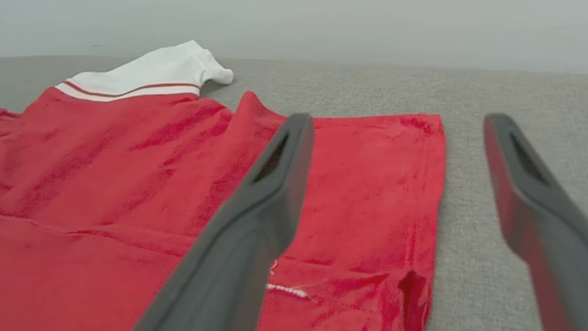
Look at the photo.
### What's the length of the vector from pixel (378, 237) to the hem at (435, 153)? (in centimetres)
About 8.1 cm

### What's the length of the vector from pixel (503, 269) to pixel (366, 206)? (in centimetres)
About 9.0 cm

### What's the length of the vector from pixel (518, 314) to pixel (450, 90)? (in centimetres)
About 22.3 cm

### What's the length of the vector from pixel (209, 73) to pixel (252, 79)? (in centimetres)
About 4.2 cm

